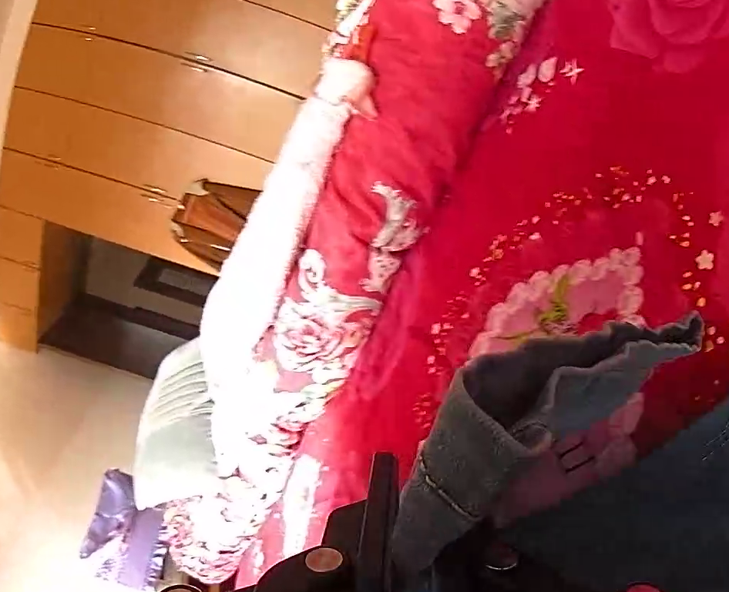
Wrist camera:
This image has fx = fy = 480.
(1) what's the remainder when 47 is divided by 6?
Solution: The remainder is 5, since 6 times 7 is 42.
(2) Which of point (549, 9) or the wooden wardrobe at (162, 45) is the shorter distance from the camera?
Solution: Point (549, 9).
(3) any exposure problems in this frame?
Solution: Yes, blown-out highlights at left and center
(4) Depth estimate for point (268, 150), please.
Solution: 252.5 centimetres.
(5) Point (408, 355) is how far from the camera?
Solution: 56.8 centimetres.
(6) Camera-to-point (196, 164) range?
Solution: 248.4 centimetres.
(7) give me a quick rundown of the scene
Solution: It's a tilted view of a bedroom, with bright red floral bedding filling much of the frame and a rolled or folded floral quilt along it. A light wooden cabinet with drawers or doors is in the background with a brown bag in front of it. Grey-blue fabric and dark gripper parts show in the foreground.
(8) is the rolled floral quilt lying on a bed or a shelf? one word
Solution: Bed
